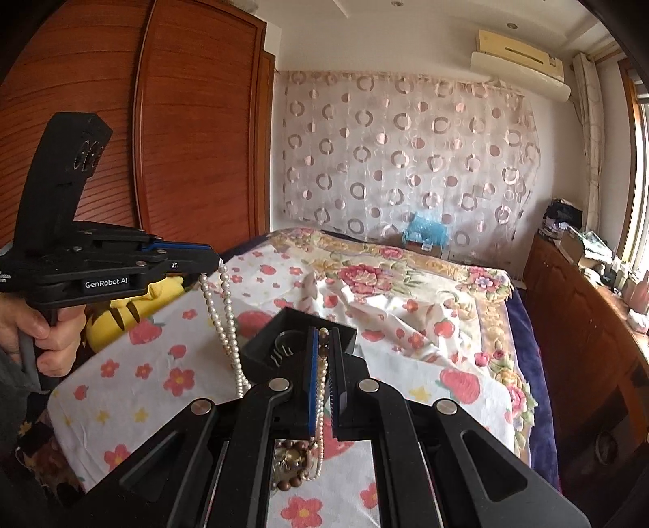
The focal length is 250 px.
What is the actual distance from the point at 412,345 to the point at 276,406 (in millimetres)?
727

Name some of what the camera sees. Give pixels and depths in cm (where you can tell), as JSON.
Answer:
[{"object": "wooden wardrobe", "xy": [183, 142], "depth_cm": 81.8}, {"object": "doubled strand", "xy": [231, 334]}, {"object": "black jewelry box", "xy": [300, 337]}]

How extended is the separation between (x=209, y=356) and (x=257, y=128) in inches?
50.47

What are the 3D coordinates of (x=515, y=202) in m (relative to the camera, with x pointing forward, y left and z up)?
(1.498, -1.534, 0.567)

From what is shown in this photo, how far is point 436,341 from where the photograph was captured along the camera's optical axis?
0.694m

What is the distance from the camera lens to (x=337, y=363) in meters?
0.094

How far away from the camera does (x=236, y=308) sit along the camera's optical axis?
19.16 inches

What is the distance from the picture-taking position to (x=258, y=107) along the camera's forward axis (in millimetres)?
1143

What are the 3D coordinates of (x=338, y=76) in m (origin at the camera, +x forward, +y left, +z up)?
(1.649, -0.125, 1.685)

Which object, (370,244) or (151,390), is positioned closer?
(151,390)

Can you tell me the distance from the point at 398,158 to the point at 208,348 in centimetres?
194.3

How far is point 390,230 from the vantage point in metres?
2.093

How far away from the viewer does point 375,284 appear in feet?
3.738

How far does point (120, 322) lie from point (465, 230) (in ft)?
7.253

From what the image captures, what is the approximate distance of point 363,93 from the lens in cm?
164.9

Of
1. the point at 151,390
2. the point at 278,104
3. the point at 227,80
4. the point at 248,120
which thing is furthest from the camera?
the point at 278,104

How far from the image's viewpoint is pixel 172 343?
1.236 ft

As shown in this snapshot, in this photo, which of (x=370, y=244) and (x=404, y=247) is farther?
(x=404, y=247)
